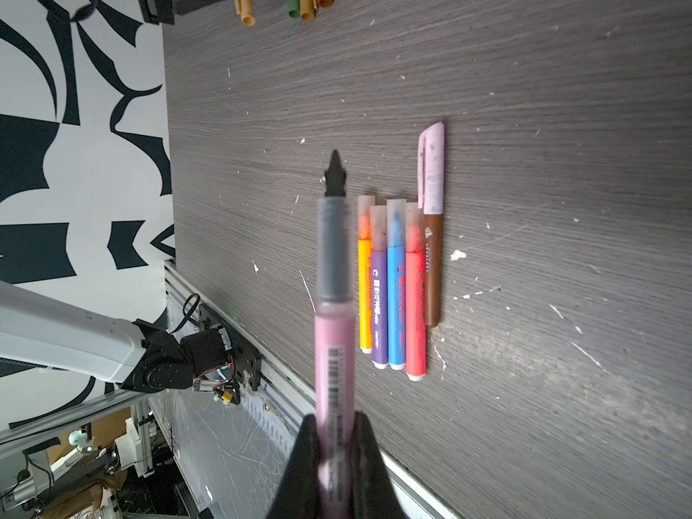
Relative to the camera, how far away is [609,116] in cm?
15.4

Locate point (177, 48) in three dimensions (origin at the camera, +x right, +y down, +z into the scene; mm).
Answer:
(-283, -332, 480)

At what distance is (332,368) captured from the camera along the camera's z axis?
0.248 feet

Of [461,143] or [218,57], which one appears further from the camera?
[218,57]

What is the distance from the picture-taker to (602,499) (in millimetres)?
175

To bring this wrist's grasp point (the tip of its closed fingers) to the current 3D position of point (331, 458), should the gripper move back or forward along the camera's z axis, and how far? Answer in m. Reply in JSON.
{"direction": "back", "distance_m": 0.018}

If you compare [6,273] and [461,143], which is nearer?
[461,143]

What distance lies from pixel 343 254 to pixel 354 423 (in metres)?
0.047

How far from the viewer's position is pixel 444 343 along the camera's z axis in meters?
0.228

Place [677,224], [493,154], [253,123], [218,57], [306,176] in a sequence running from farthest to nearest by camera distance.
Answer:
[218,57] → [253,123] → [306,176] → [493,154] → [677,224]

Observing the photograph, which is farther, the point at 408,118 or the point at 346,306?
the point at 408,118

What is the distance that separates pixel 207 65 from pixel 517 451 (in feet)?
1.805

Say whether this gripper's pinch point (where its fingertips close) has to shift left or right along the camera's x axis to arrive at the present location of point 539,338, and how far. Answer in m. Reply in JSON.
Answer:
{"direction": "right", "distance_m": 0.125}

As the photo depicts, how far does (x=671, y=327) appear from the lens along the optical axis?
14.8cm

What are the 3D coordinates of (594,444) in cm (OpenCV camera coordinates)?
(14.4, 10.1, 17.4)

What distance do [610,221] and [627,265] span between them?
0.023m

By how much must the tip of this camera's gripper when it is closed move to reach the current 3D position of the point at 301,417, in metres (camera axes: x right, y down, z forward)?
(-0.053, 0.139, 0.277)

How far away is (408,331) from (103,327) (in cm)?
35.3

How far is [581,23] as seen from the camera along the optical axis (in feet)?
0.513

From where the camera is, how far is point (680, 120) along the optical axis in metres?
0.139

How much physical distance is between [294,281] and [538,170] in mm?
257

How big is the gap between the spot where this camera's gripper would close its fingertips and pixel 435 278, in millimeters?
146

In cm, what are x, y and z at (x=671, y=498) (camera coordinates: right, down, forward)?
(16.8, 11.5, 15.6)

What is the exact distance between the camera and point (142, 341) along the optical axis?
14.47 inches

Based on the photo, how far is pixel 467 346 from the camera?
216 mm

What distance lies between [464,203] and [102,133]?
2.186 feet

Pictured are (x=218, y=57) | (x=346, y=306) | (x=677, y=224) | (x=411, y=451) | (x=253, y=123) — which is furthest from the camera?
(x=218, y=57)
